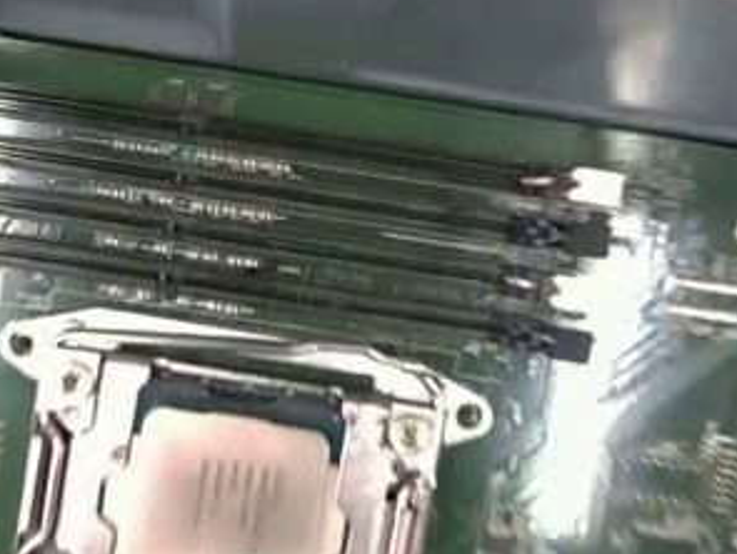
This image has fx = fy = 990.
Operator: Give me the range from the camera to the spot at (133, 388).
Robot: It's roughly 200 millimeters from the lens.
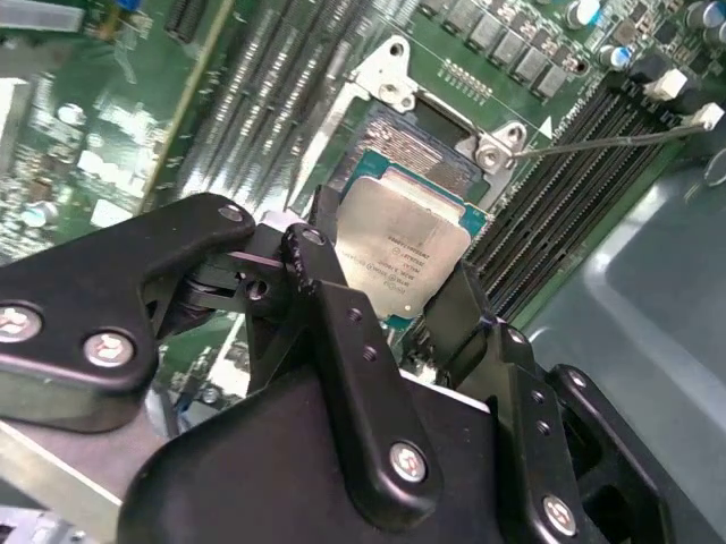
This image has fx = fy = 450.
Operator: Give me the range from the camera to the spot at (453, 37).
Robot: It's roughly 162 millimeters from the lens.
